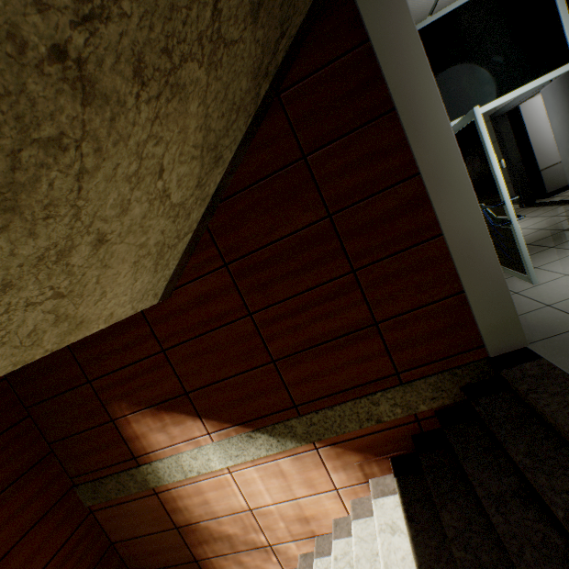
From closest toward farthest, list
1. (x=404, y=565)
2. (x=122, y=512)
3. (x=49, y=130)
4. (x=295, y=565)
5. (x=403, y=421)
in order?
(x=49, y=130)
(x=404, y=565)
(x=403, y=421)
(x=295, y=565)
(x=122, y=512)

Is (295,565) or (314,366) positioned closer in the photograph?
(314,366)

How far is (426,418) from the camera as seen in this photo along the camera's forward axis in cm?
264

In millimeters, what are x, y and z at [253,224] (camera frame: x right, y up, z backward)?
(-262, 514, -2525)

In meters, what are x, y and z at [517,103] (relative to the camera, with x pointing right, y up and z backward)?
(4.43, 3.45, -5.63)

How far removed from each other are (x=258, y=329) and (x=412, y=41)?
248cm

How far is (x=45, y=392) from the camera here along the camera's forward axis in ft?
10.8

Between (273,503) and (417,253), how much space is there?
9.65ft

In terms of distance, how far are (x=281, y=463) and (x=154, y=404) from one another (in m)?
1.46

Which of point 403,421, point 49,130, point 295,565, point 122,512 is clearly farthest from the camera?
point 122,512

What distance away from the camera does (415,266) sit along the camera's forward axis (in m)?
2.39

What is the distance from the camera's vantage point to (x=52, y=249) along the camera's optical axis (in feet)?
3.96

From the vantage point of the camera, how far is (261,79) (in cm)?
193

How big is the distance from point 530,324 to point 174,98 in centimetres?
318

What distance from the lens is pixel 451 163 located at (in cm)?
217

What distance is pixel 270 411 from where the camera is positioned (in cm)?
288

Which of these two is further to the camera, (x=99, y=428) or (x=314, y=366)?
(x=99, y=428)

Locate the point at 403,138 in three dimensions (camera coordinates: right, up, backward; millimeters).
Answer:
(891, 1094, -2211)

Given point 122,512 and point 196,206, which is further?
point 122,512

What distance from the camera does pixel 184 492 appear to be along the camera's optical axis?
3.28 m

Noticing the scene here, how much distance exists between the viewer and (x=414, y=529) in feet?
6.91

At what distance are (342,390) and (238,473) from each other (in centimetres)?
151

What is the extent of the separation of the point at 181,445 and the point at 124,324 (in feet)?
4.72
